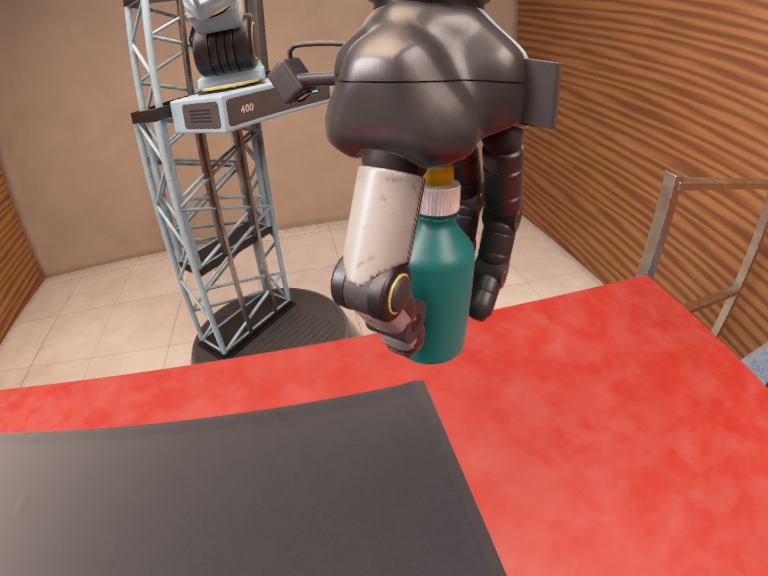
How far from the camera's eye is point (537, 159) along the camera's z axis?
7.636 ft

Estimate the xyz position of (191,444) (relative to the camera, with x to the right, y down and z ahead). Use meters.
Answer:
(-0.222, 0.180, 0.396)

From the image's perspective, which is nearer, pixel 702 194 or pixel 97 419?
pixel 97 419

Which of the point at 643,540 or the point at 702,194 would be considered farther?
the point at 702,194

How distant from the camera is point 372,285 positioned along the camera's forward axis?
172 millimetres

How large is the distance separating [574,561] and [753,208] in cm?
145.5

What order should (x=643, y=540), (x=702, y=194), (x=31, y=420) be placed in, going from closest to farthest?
(x=643, y=540) → (x=31, y=420) → (x=702, y=194)

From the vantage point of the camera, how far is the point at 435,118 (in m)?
0.14

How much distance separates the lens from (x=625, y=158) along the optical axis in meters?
1.59

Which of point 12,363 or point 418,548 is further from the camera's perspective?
point 12,363

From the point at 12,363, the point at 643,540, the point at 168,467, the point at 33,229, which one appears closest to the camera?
the point at 643,540

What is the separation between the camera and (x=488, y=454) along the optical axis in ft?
1.27

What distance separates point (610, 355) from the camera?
491 mm

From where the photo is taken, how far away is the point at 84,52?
1561 millimetres

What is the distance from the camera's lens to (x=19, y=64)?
141.3 cm

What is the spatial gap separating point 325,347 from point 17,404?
0.52 meters

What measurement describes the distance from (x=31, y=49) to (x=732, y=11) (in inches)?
136.60

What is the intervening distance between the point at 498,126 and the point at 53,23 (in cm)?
277.3

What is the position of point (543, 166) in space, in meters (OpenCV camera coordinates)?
(1.004, -0.765, 2.282)

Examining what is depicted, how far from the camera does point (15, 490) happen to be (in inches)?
11.80

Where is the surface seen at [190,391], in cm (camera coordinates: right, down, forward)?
(-25.3, 13.5, 46.5)

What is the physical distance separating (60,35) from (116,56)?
444 millimetres

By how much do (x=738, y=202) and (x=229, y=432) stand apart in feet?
5.54
